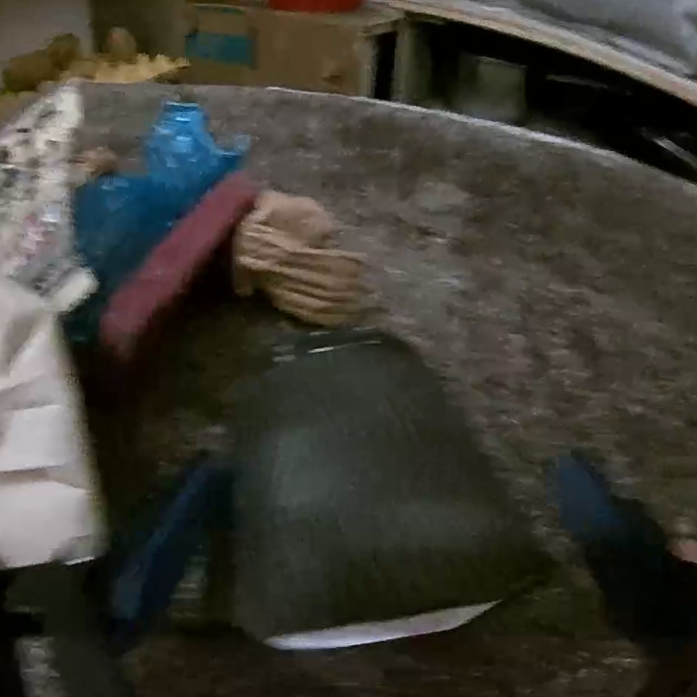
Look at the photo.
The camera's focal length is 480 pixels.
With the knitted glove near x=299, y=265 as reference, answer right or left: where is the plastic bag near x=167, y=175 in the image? Left
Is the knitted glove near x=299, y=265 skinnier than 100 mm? Yes
